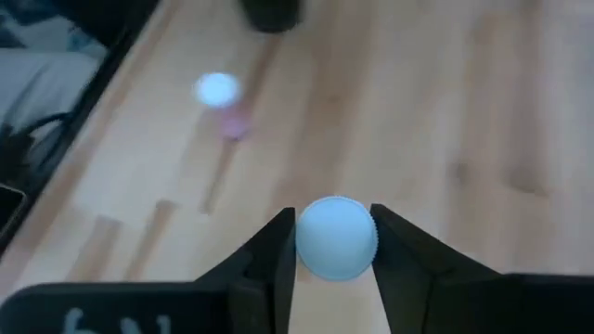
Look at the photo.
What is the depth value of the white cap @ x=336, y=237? It's about 9.2 centimetres away.
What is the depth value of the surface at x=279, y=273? It's about 7.4 centimetres away.
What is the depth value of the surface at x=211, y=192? It's about 24.4 centimetres away.
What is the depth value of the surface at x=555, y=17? It's about 30.1 centimetres away.
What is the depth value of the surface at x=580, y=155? It's about 24.8 centimetres away.
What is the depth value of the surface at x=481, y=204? It's about 23.6 centimetres away.
